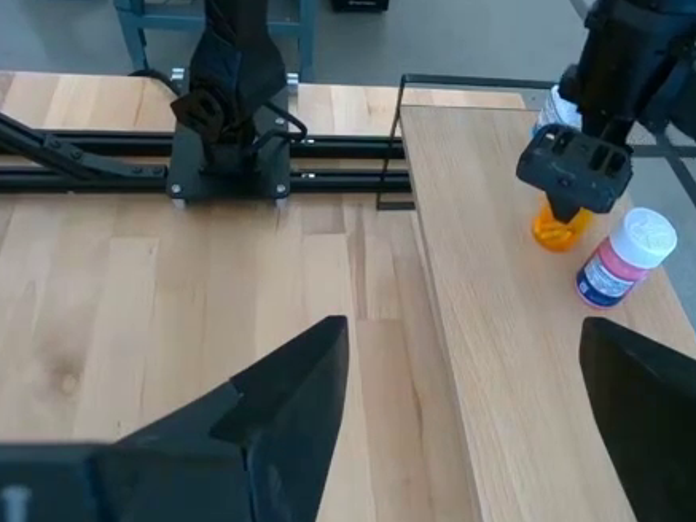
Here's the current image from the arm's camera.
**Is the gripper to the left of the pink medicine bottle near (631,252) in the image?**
yep

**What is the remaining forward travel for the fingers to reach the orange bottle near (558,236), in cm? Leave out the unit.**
28.9

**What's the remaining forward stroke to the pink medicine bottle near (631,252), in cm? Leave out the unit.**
22.1

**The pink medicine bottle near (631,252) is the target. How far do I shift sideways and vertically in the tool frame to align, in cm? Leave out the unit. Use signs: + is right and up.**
13.3, -6.0

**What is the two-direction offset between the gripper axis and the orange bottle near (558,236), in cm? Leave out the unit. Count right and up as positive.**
10.4, -7.2

